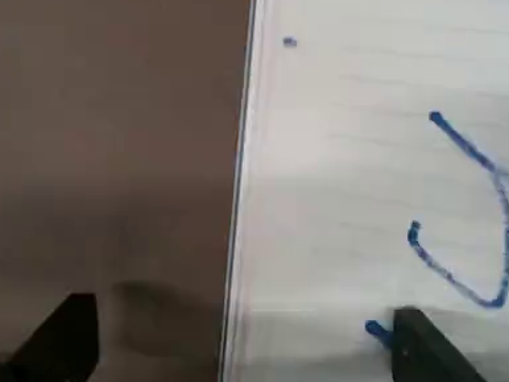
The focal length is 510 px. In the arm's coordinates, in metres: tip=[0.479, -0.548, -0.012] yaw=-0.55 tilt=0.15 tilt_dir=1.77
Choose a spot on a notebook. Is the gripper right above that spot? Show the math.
Notebook: pixel (470, 123)
Where the gripper would land: (251, 303)
Error right in the image ~ 0.062 m
Error up in the image ~ 0.054 m
Image right, in the arm's axes = (cos(yaw), sin(yaw)) = (cos(-0.55), sin(-0.55)) = (0.853, -0.523)
Image up, in the arm's axes = (-sin(yaw), cos(yaw)) = (0.523, 0.853)
Move = error right * image right + error up * image up = 0.062 * (0.853, -0.523) + 0.054 * (0.523, 0.853) = (0.081, 0.014) m
Goal = tip + move = (0.479, -0.548) + (0.081, 0.014) = (0.560, -0.534) m
Distance to move = sqrt(0.081**2 + 0.014**2) = 0.082 m
Lined up (within 0.02 m)? 0.082 >= 0.02, so no
